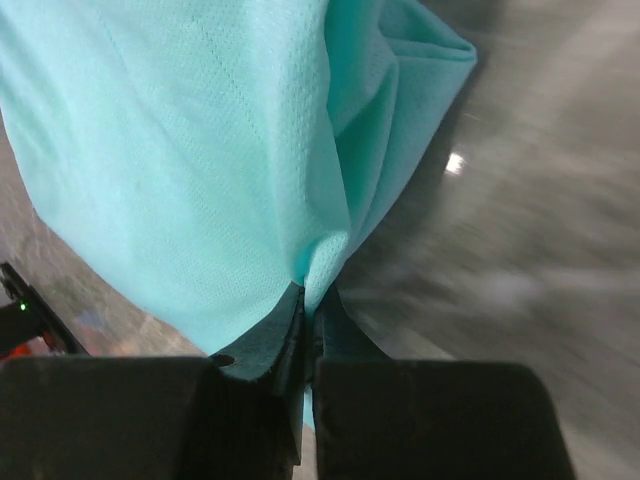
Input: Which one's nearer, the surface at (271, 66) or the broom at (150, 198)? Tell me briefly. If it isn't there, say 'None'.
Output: None
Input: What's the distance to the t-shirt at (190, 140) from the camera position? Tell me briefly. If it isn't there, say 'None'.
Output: Estimated at 15.1cm.
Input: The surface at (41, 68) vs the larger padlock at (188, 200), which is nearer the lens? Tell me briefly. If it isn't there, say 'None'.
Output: None
